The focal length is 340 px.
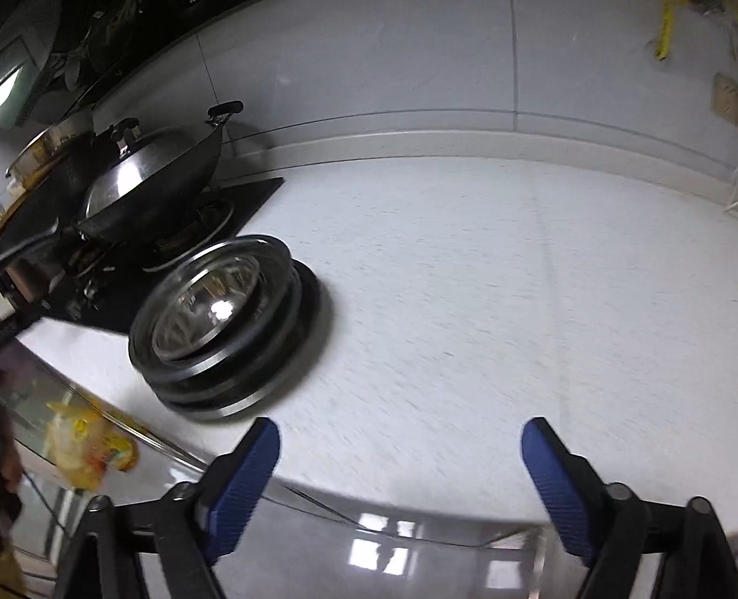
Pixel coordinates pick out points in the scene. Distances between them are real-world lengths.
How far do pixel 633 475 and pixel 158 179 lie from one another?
25.35 inches

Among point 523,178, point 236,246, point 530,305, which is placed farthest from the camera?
point 523,178

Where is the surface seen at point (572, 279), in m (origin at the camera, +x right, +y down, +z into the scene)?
(0.217, -0.027, 0.312)

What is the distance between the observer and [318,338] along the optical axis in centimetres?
32.0

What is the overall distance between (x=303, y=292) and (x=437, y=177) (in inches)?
12.63

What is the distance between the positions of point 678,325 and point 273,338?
16.01 inches

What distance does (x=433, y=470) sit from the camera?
0.697 ft

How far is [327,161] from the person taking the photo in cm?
66.6

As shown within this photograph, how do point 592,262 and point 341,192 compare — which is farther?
point 341,192

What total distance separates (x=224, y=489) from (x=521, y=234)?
0.401 metres

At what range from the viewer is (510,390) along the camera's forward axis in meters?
0.242

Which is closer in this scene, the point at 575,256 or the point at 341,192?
the point at 575,256

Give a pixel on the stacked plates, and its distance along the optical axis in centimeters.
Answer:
(264, 378), 26.5 centimeters

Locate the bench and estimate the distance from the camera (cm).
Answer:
[504,291], 31.7 cm

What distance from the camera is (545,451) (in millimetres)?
81

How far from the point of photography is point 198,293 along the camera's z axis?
0.342 meters

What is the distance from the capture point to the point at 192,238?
1.724 ft

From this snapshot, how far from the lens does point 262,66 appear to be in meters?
0.544

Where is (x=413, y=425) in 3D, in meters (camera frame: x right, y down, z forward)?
(0.034, 0.096, 0.241)
